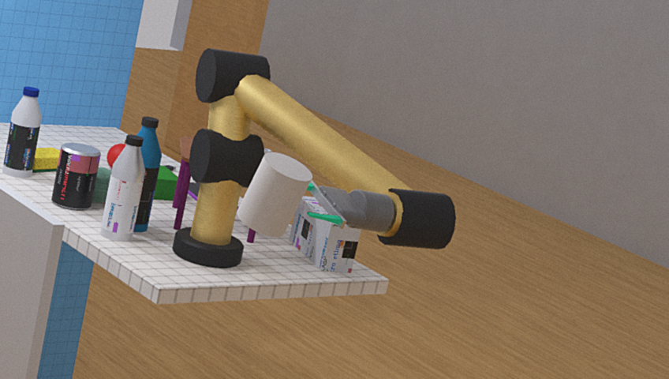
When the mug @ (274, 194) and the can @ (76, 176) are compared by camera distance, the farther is the can.
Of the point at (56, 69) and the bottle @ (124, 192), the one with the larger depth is the point at (56, 69).
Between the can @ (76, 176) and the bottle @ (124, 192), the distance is 0.17 m.
